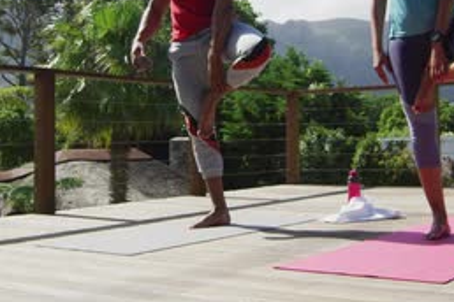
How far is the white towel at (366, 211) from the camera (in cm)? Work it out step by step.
Endpoints: (322, 219), (399, 214)
Physical span ≈ 34.3 cm
Span in pixels = √((399 − 322)² + (219 − 214)²) = 77 px
Focal length ≈ 720 px
Distance = focal length × physical span ÷ span in pixels = 720 × 34.3 ÷ 77 = 320.7 cm
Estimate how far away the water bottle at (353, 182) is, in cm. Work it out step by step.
Endpoints: (354, 169), (354, 198)
Physical span ≈ 13.8 cm
Span in pixels = 198 − 169 = 29 px
Distance = focal length × physical span ÷ span in pixels = 720 × 13.8 ÷ 29 = 342.6 cm
